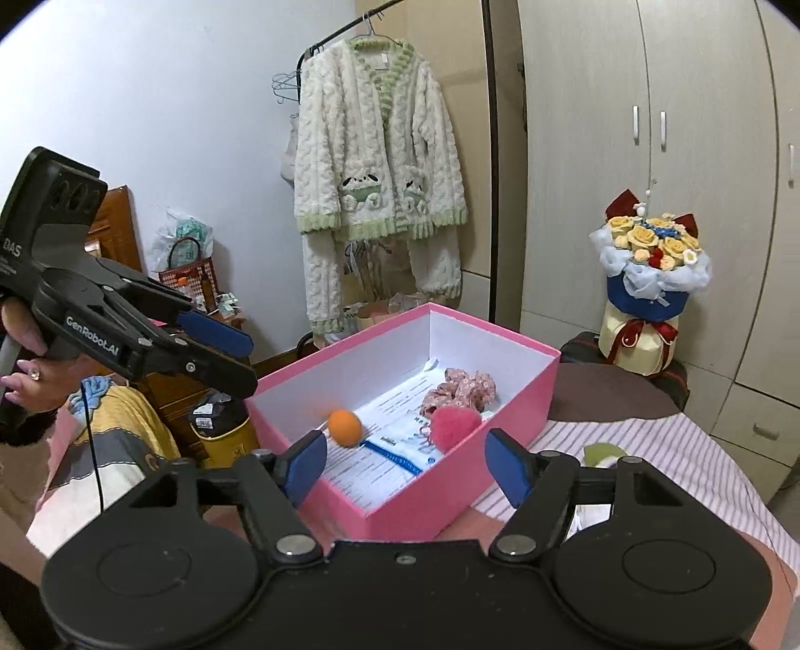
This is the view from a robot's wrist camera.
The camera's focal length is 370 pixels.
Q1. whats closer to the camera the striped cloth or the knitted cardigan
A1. The striped cloth

